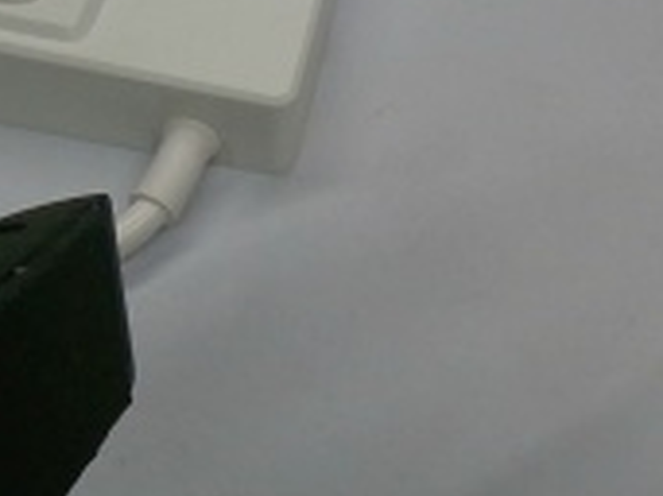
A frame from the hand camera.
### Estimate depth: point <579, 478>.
6.3 inches

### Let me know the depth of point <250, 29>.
7.1 inches

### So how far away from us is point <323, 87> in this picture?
8.0 inches

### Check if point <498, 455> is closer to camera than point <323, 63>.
yes

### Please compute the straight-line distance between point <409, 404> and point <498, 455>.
0.8 inches

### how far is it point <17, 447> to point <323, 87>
5.5 inches

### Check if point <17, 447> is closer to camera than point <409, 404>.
yes

